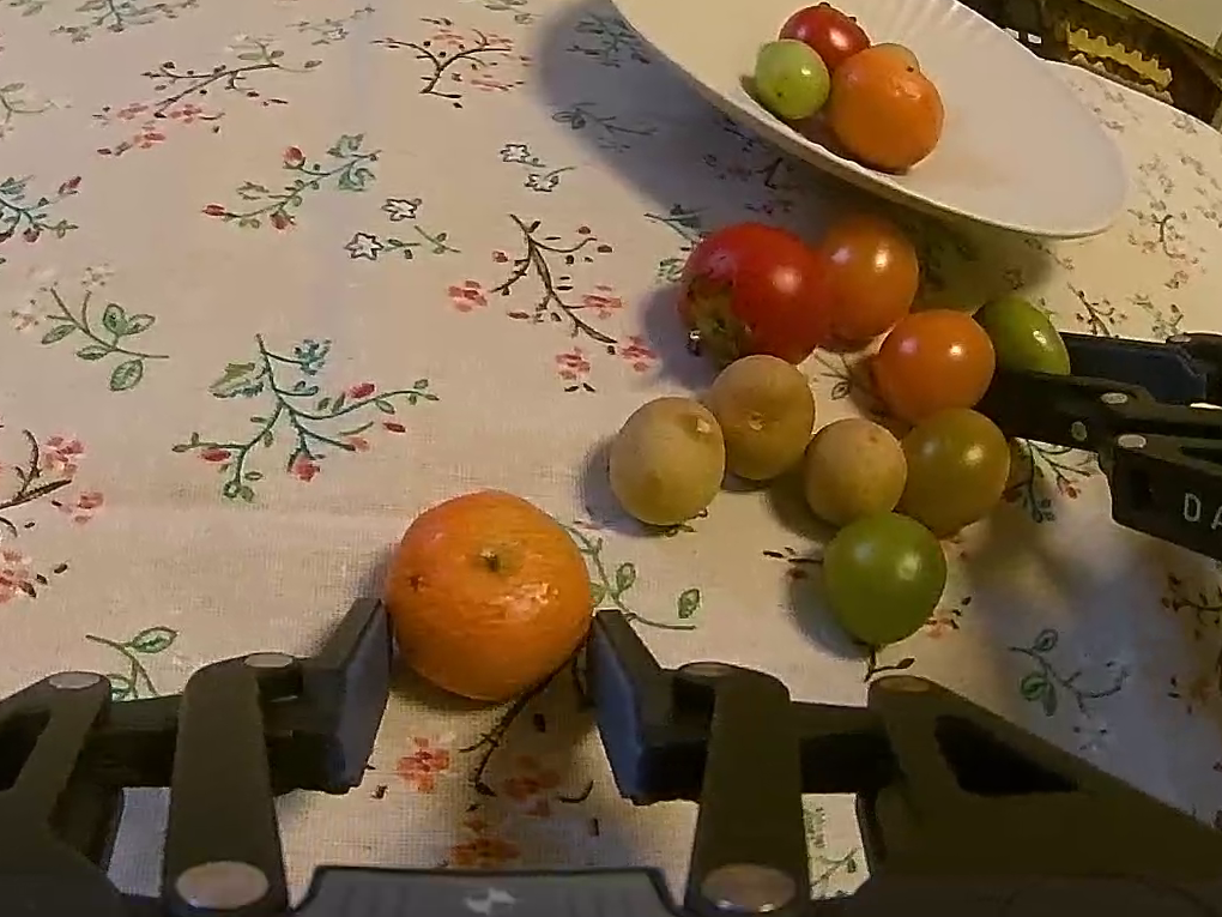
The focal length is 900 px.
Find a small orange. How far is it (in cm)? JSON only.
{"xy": [490, 598], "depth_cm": 14.0}
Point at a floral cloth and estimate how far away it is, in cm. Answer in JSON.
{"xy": [185, 258], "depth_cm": 21.8}
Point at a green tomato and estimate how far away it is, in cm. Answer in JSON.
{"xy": [883, 572], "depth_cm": 16.5}
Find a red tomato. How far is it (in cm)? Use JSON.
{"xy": [756, 279], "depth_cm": 20.0}
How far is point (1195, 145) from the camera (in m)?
0.384
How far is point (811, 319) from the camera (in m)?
0.204
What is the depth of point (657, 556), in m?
0.184
